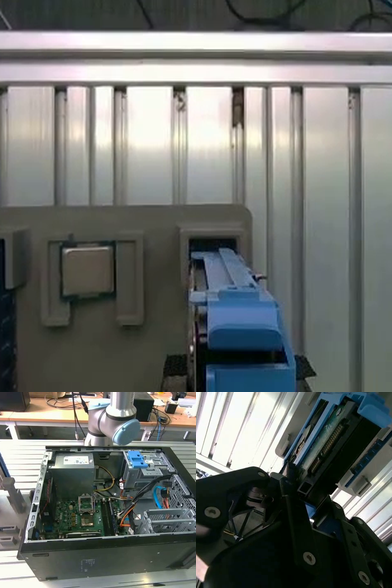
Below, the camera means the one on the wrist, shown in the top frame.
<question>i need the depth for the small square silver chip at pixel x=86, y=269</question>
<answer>318 millimetres.</answer>
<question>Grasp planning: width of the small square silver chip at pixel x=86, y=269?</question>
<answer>32 millimetres.</answer>
